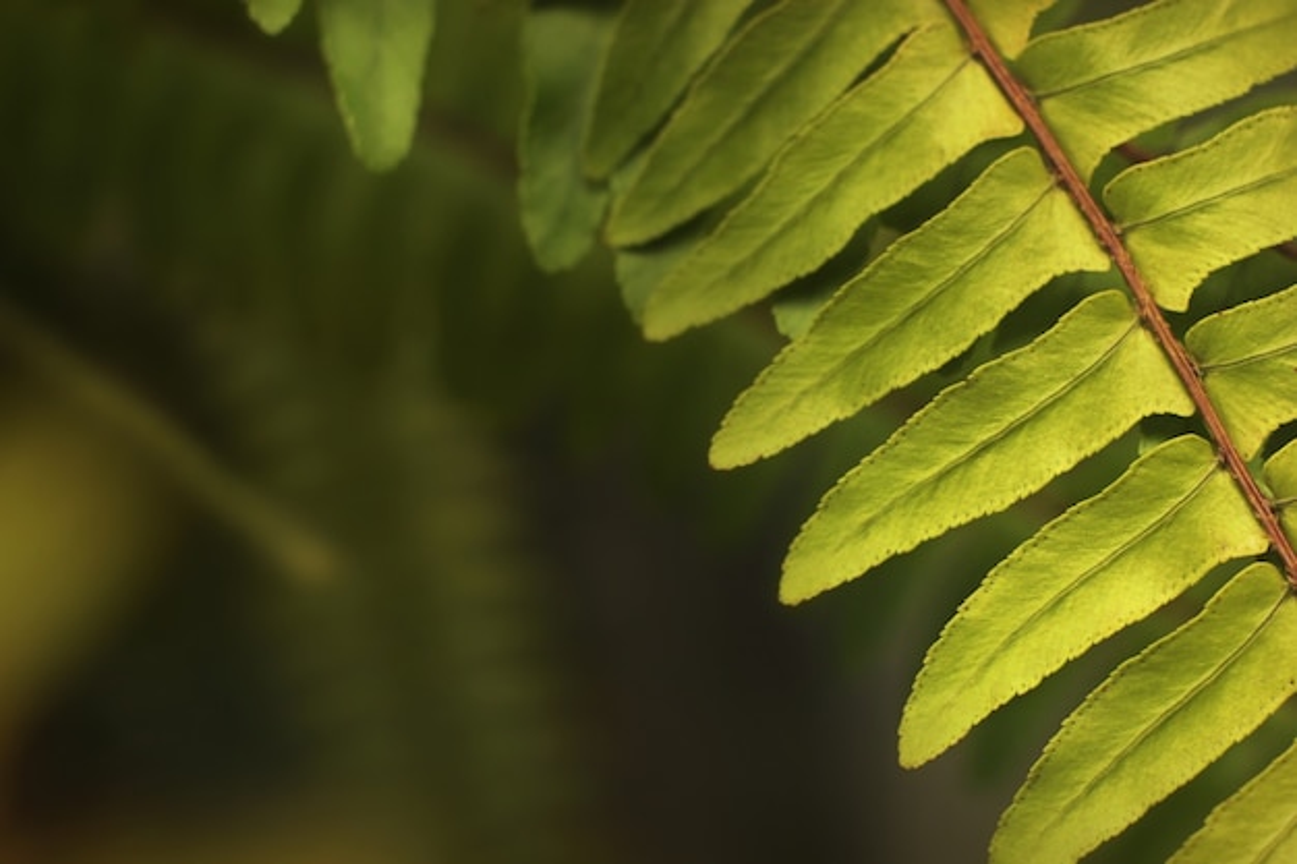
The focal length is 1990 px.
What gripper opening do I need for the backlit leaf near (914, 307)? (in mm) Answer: 11 mm
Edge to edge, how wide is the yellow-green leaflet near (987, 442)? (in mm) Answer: 12 mm
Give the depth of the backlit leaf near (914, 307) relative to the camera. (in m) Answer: 0.181 m
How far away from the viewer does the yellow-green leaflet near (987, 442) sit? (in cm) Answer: 17.9 cm
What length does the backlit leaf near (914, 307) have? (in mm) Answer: 40 mm
